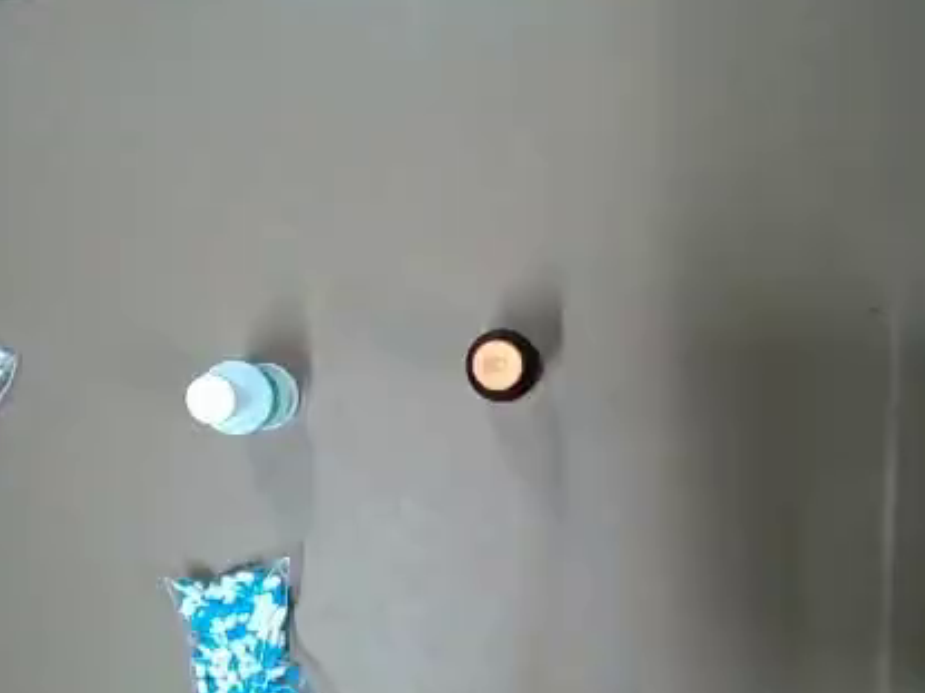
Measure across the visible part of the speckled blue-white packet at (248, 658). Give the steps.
Actual span ≈ 7.7 cm
Edges: (193, 673), (297, 646)
Span in pixels = √((297 - 193)² + (673 - 646)²) = 107 px
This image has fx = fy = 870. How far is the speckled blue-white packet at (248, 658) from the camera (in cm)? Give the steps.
Depth = focal length × actual span / span in pixels = 870 × 7.7 / 107 = 62.6 cm
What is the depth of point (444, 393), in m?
0.603
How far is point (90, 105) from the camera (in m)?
0.590
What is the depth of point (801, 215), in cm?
58.6
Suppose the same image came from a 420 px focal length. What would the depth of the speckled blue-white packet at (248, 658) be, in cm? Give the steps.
Depth = focal length × actual span / span in pixels = 420 × 7.7 / 107 = 30.2 cm
